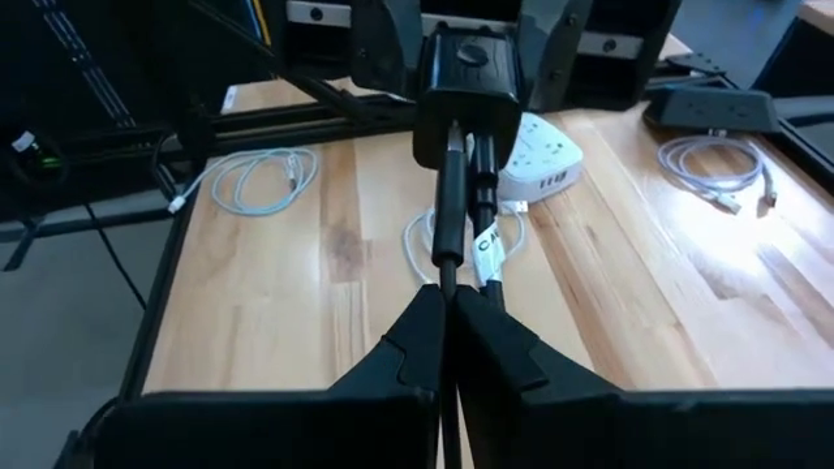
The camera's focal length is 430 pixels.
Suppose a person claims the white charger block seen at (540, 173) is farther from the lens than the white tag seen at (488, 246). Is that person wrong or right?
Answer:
right
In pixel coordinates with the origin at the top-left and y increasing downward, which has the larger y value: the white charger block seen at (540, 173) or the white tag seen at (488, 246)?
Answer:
the white tag
